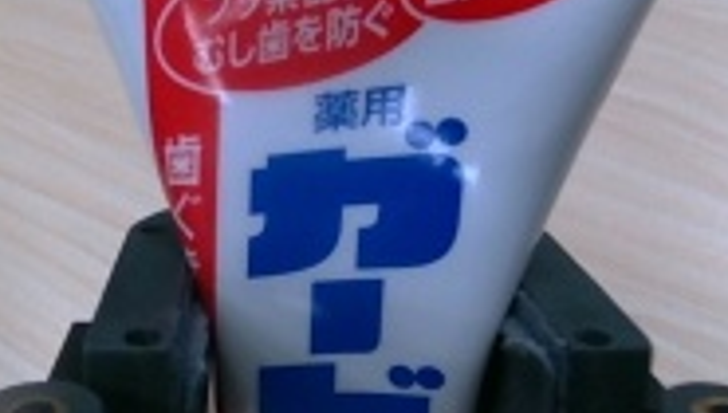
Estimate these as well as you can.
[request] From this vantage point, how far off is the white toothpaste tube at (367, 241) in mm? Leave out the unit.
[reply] 79
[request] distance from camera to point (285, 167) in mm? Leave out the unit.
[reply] 76
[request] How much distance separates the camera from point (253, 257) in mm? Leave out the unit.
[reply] 80
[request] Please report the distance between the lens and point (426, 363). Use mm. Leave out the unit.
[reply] 84
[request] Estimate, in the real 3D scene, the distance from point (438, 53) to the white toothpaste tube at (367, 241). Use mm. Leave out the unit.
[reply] 18
